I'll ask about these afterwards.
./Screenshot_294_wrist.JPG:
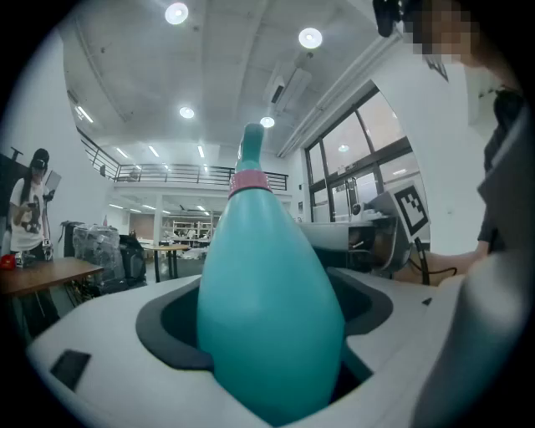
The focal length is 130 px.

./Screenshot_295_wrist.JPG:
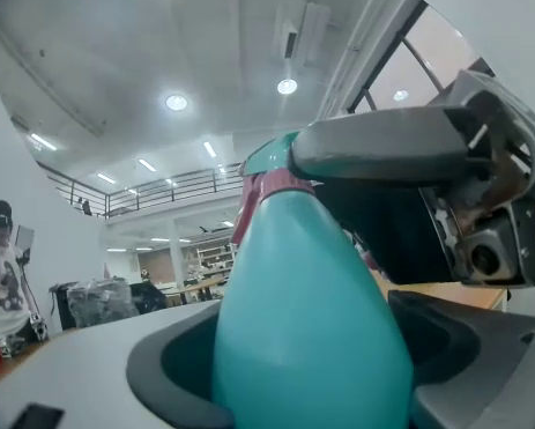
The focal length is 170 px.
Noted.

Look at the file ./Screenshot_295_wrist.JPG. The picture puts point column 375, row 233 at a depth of 0.103 metres.
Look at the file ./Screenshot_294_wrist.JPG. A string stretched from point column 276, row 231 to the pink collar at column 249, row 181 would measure 0.047 metres.
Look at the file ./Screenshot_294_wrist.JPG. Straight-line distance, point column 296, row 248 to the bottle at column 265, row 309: 0.032 metres.
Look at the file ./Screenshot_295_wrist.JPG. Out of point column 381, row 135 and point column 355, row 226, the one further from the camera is point column 355, row 226.
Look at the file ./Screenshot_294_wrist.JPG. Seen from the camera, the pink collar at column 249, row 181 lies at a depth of 0.094 metres.
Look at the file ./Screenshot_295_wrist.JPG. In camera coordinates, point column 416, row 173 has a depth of 0.044 metres.
